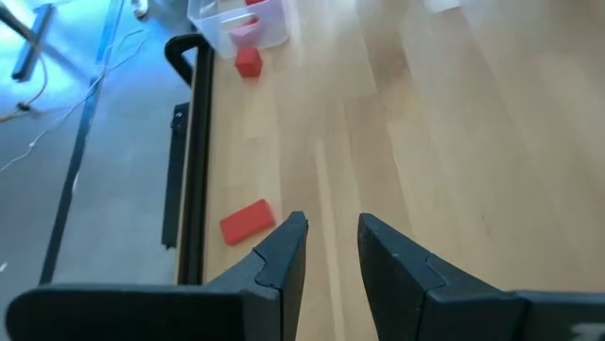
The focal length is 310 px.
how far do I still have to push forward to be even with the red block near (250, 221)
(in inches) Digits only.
8.6
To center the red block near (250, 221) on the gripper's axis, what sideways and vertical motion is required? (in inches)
left by 2.9 / down by 4.6
